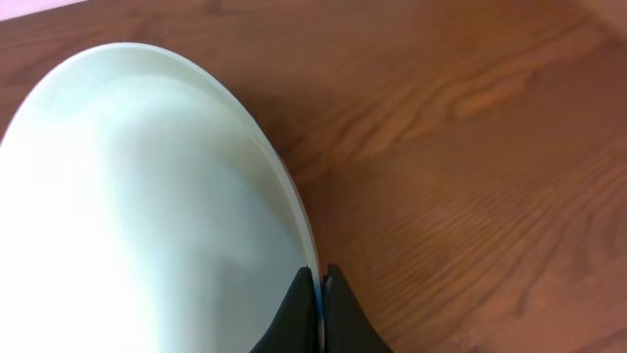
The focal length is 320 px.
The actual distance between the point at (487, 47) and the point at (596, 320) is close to 12 in.
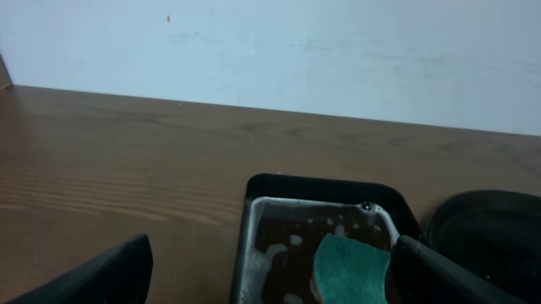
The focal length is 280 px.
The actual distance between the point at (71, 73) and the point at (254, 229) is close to 22 in.
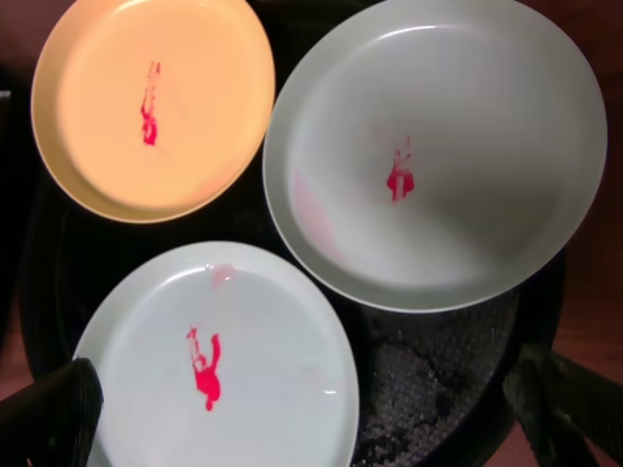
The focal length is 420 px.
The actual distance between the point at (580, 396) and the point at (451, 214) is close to 7 in.
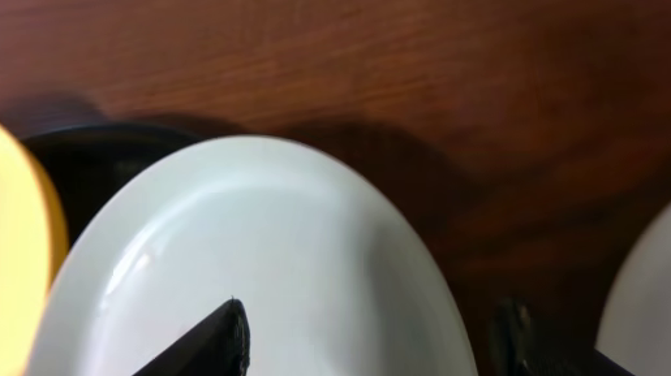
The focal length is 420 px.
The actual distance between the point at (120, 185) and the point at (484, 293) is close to 7 in.
